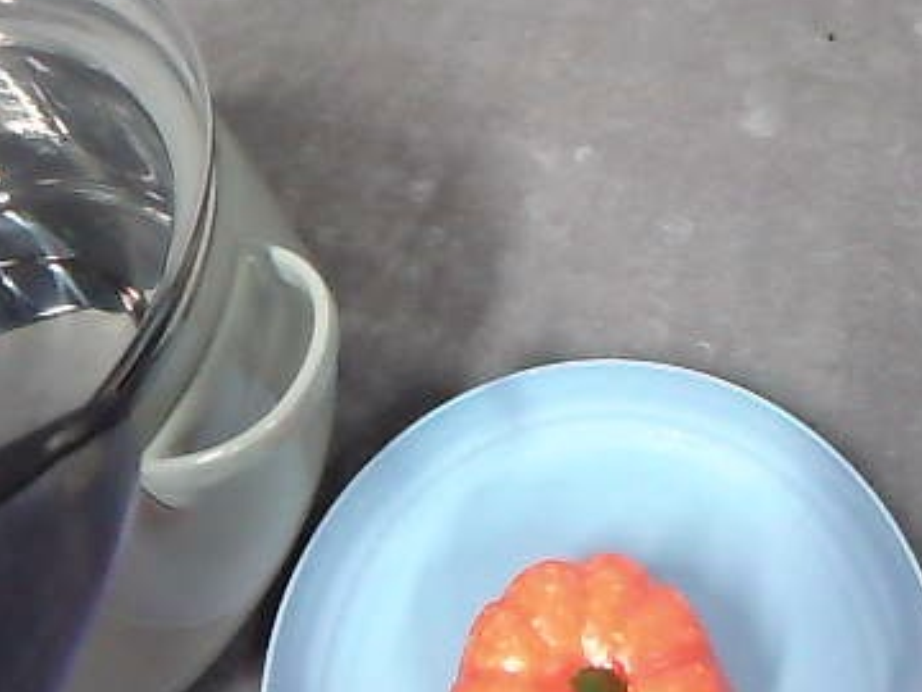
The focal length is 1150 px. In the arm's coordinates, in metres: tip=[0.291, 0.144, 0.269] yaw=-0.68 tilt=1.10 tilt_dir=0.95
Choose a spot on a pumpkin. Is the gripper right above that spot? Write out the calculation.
Pumpkin: pixel (590, 680)
Going straight down, the gripper lands: below the image
Offset right in the image ≈ -0.008 m
Offset up in the image ≈ 0.036 m
Image right, in the arm's axes = (cos(yaw), sin(yaw)) = (cos(-0.68), sin(-0.68)) = (0.778, -0.629)
Image up, in the arm's axes = (-sin(yaw), cos(yaw)) = (0.629, 0.778)
Move = offset right * image right + offset up * image up = -0.008 * (0.778, -0.629) + 0.036 * (0.629, 0.778) = (0.016, 0.033) m
Target = tip + move = (0.291, 0.144) + (0.016, 0.033) = (0.307, 0.177) m
Distance to move = sqrt(0.016^2 + 0.033^2) = 0.037 m
Lined up (within 0.02 m)? 0.037 >= 0.02, so no
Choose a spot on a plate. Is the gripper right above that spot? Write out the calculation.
Plate: pixel (808, 565)
Going straight down, the gripper lands: below the image
Offset right in the image ≈ 0.058 m
Offset up in the image ≈ 0.086 m
Image right, in the arm's axes = (cos(yaw), sin(yaw)) = (cos(-0.68), sin(-0.68)) = (0.778, -0.629)
Image up, in the arm's axes = (-sin(yaw), cos(yaw)) = (0.629, 0.778)
Move = offset right * image right + offset up * image up = 0.058 * (0.778, -0.629) + 0.086 * (0.629, 0.778) = (0.099, 0.030) m
Target = tip + move = (0.291, 0.144) + (0.099, 0.030) = (0.390, 0.174) m
Distance to move = sqrt(0.099^2 + 0.030^2) = 0.103 m
Lined up (within 0.02 m)? 0.103 >= 0.02, so no
